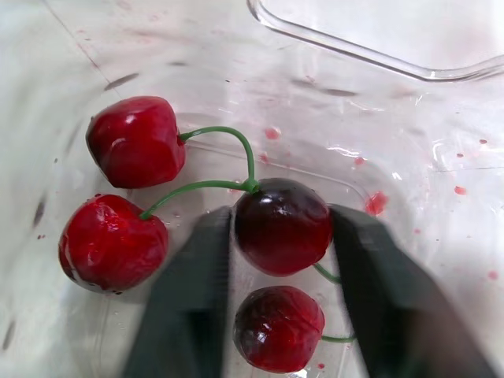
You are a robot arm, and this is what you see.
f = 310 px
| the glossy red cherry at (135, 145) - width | 2.9cm |
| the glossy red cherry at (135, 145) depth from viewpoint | 9.8cm |
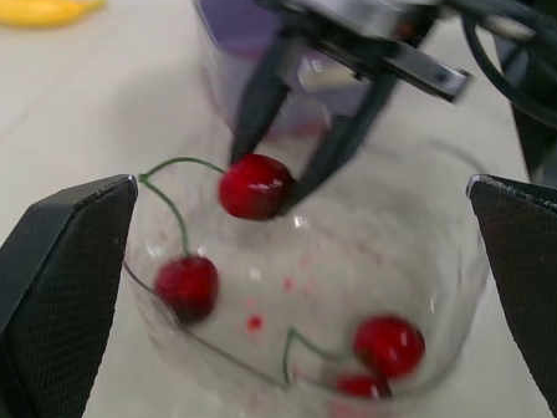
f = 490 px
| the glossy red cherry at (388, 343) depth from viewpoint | 22.9cm |
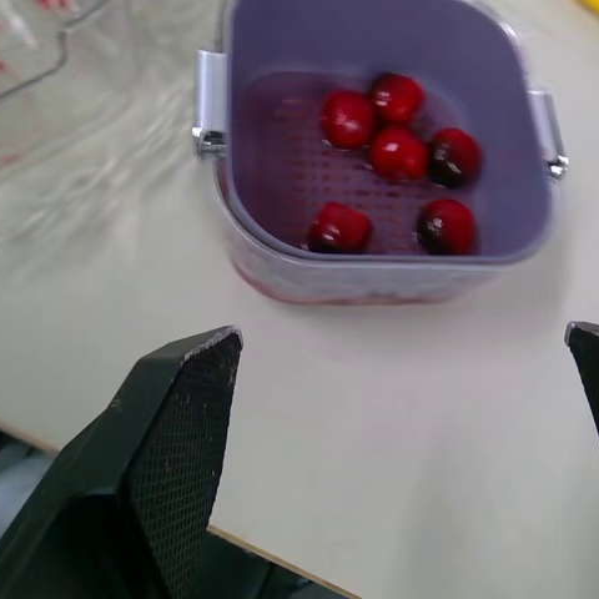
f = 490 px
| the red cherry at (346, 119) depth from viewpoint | 25.2cm |
